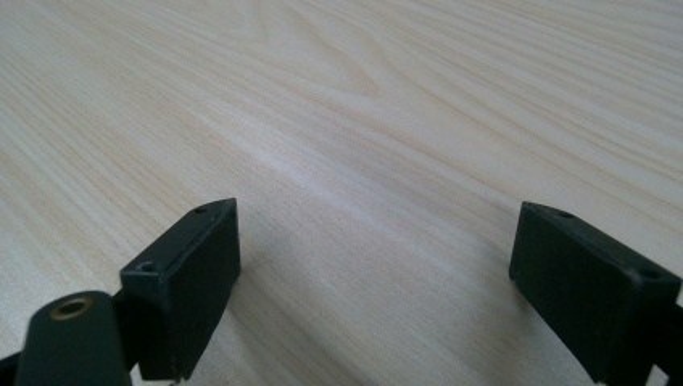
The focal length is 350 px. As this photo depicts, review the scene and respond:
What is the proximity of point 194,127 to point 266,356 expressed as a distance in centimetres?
8.4

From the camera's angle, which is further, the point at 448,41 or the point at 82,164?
the point at 448,41

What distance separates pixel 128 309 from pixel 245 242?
50mm

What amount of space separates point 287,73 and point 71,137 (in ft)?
0.27

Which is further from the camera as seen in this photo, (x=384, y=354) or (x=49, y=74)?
(x=49, y=74)

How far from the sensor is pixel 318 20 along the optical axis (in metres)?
0.16

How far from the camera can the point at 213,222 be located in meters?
0.07

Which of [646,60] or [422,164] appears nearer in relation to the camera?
[422,164]

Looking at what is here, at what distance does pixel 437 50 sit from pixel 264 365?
0.14m

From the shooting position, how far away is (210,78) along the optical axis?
0.466 feet

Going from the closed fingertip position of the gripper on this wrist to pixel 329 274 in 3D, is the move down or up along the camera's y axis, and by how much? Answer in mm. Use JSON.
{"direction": "down", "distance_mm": 17}

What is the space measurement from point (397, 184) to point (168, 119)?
0.09 meters

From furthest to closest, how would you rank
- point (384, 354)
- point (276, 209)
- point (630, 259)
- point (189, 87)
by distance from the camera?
point (189, 87) > point (276, 209) > point (384, 354) > point (630, 259)

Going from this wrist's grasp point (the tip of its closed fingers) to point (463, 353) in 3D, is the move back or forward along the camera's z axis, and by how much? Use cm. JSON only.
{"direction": "back", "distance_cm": 1.9}

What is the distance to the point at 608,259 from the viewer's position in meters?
0.06

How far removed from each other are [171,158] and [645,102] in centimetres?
18.0

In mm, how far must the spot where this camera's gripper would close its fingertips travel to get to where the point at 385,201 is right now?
7

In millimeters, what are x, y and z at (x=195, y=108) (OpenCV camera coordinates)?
(-56, -32, 134)

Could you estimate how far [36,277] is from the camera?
102 mm

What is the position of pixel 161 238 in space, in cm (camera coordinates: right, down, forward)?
(-3.5, 0.9, 6.8)

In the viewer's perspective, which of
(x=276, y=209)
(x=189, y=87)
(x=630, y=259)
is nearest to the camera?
(x=630, y=259)

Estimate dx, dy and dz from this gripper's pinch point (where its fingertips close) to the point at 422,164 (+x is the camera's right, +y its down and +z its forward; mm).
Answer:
(20, -16, 9)

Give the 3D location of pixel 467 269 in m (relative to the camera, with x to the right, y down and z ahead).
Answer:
(0.038, 0.023, 0.104)

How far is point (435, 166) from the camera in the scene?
12.1 centimetres

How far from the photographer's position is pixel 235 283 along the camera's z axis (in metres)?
0.10

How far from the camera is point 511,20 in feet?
0.53

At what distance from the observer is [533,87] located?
0.14 metres
